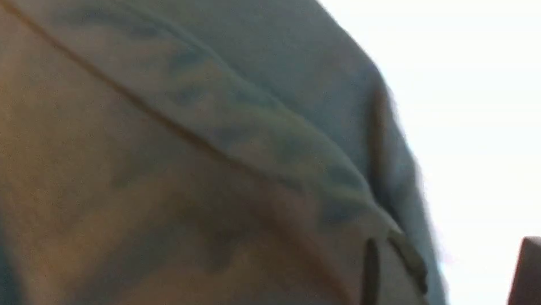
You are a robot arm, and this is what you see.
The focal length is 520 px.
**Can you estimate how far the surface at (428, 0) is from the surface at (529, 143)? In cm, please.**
6.4 centimeters.

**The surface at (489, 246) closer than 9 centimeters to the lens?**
No.

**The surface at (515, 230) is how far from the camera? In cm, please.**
18.9 centimeters.

